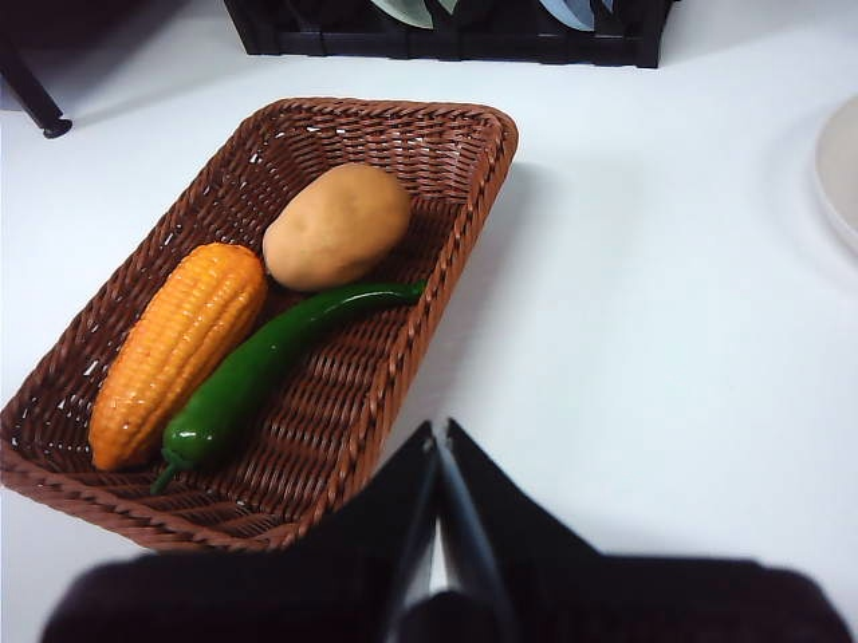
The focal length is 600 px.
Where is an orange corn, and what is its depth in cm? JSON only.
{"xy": [204, 311], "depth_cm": 32.5}
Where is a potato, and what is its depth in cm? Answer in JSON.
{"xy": [343, 221], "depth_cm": 32.7}
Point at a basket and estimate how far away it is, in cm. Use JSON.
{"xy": [309, 456], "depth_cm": 30.5}
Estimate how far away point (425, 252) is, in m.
0.39
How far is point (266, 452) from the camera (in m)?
0.31
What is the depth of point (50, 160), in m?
0.59
